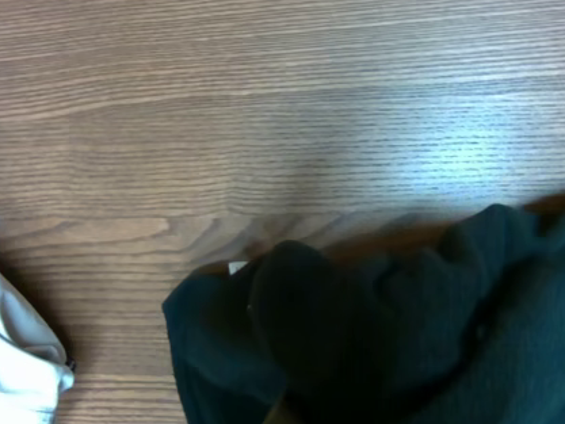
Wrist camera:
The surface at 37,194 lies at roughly 14.3 inches from the camera.
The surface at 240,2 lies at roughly 12.9 inches from the camera.
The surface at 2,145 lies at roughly 14.5 inches from the camera.
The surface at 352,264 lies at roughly 11.6 inches from the camera.
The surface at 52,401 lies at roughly 11.6 inches from the camera.
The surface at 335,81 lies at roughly 12.5 inches from the camera.
